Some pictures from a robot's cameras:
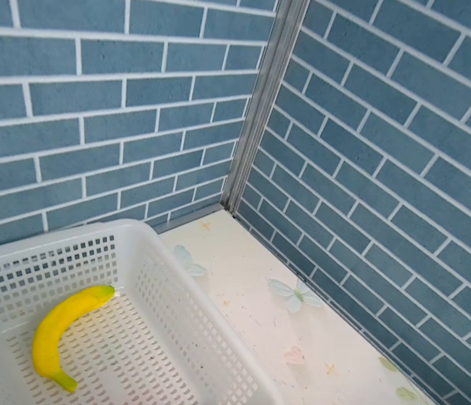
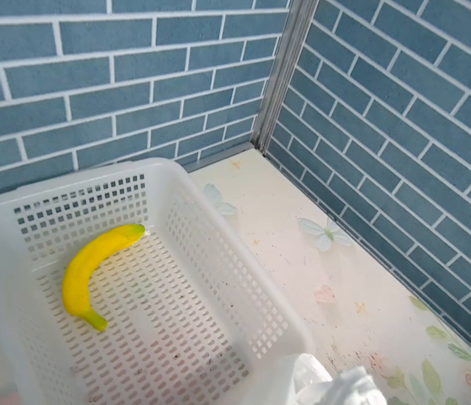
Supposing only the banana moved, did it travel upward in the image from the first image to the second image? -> Yes
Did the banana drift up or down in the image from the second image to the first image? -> Down
